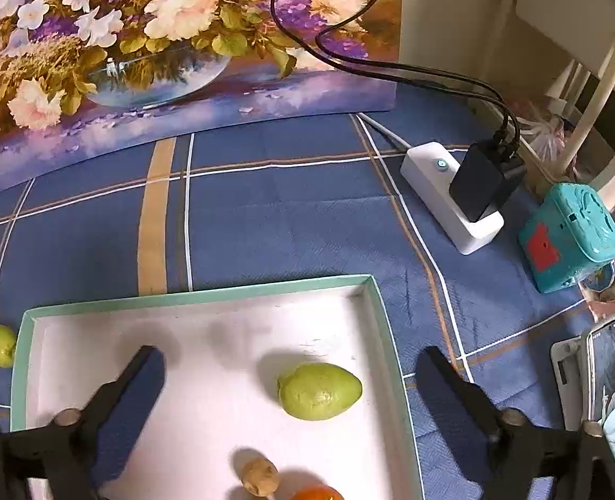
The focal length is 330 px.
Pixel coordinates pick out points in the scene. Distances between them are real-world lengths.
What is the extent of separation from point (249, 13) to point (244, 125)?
13.4 centimetres

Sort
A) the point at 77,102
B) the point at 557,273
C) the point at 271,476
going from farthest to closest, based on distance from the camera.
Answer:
the point at 77,102 → the point at 557,273 → the point at 271,476

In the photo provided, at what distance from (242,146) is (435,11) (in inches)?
13.34

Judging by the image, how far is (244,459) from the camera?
181 mm

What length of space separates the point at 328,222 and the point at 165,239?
0.142 metres

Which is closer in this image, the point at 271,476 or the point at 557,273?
the point at 271,476

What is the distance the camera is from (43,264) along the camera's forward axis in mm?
244

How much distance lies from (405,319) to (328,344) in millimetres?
63

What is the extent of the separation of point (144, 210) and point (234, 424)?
0.206m

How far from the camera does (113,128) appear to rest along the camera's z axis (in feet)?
1.019

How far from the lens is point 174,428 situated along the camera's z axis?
18.7 cm

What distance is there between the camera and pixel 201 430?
189 millimetres

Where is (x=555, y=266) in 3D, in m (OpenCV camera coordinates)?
(0.224, 0.013, 0.231)

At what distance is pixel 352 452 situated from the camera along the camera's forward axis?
18.6 cm

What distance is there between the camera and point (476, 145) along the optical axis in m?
0.220

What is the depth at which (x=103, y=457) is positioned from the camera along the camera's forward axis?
5.7 centimetres

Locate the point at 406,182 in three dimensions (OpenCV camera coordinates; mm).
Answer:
(101, -69, 316)

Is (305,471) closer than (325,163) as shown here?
Yes

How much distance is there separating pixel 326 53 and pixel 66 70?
289 millimetres

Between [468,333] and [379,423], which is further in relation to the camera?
[468,333]

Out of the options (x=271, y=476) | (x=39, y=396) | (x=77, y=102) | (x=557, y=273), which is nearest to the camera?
(x=271, y=476)

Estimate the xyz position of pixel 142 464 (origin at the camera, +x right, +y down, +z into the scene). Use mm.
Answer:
(-113, 150, 170)

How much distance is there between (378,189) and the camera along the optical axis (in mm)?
309
